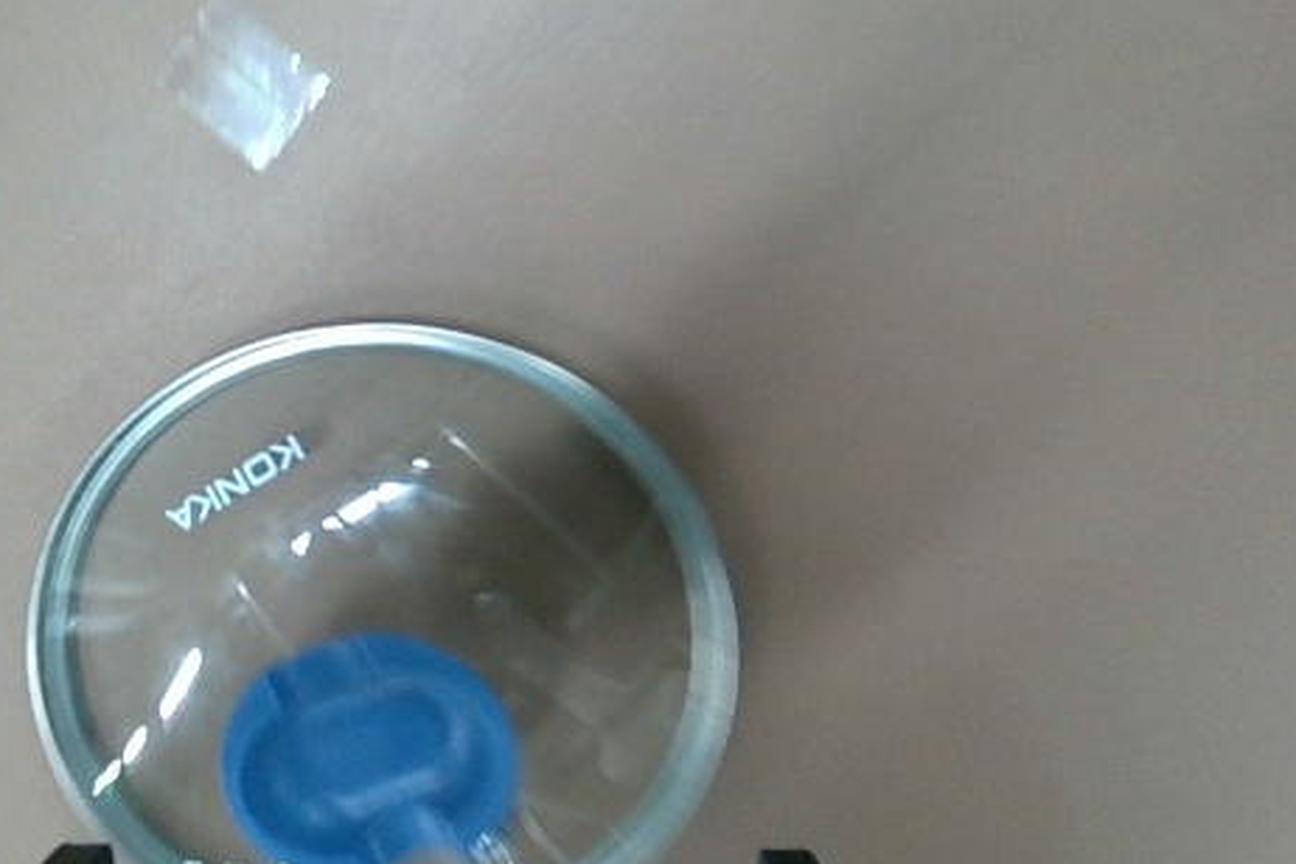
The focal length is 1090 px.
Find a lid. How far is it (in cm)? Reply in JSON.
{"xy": [385, 643], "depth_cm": 21.6}
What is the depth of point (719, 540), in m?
0.265
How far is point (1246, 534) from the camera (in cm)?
26.7
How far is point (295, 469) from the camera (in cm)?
25.8
